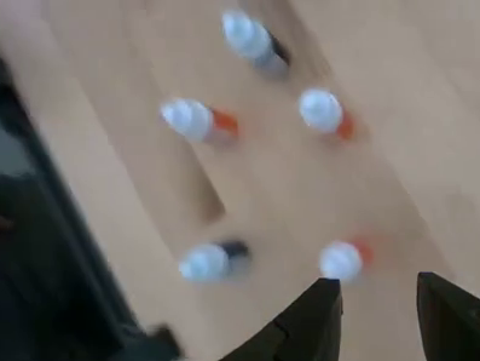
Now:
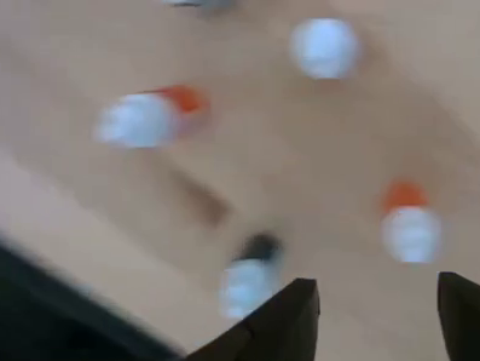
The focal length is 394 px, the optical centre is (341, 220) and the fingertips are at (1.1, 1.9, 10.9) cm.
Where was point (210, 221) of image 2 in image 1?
[207, 216]
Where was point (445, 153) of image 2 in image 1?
[390, 221]
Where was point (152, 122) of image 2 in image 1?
[197, 124]
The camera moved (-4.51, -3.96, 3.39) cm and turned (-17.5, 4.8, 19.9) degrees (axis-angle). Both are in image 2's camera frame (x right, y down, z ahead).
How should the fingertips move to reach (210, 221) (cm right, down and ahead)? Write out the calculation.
In image 1: (207, 216)
Lens distortion: small
With the camera's turn undone = (207, 216) rotated by (17.5, -4.8, -19.9) degrees = (150, 148)
Shift in y = 148 − 221 = -73 px
Pixels from centre = 148 − 220 = -72 px
Depth = (focal length × move down − pixels from centre × move ahead) ÷ shift = (394 × (-3.96) − (-72) × 3.39) ÷ (-73) = (-1560.24 − (-244.08)) ÷ (-73) = -1316.16 ÷ (-73) = 18.0 cm
Right of the camera = (x − centre x) × depth ÷ focal length = (210 − 341) × 18.0 ÷ 394 = -6.0 cm
Down from the camera = (y − centre y) × depth ÷ focal length = (221 − 220) × 18.0 ÷ 394 = 0.0 cm
Offset = (right, down, depth) − fingertips = (-6.0, 0.0, 18.0) − (1.1, 1.9, 10.9) = (-7.1, -1.9, 7.1) cm
If I closed now, would that point be between the fingertips? no
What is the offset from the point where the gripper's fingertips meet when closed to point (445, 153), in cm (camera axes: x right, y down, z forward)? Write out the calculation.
In image 1: (390, 221)
Lens distortion: small
With the camera's turn undone = (390, 221) rotated by (17.5, -4.8, -19.9) degrees = (335, 88)
Shift in x = 335 − 445 = -110 px
Pixels from centre = 335 − 341 = -6 px
Depth = (focal length × move right − pixels from centre × move ahead) ÷ shift = (394 × (-4.51) − (-6) × 3.39) ÷ (-110) = (-1776.94 − (-20.34)) ÷ (-110) = -1756.6 ÷ (-110) = 16.0 cm
Right of the camera = (x − centre x) × depth ÷ focal length = (445 − 341) × 16.0 ÷ 394 = 4.2 cm
Down from the camera = (y − centre y) × depth ÷ focal length = (153 − 220) × 16.0 ÷ 394 = -2.7 cm
Offset = (right, down, depth) − fingertips = (4.2, -2.7, 16.0) − (1.1, 1.9, 10.9) = (3.1, -4.6, 5.1) cm
If I closed now, would that point be between the fingertips? no
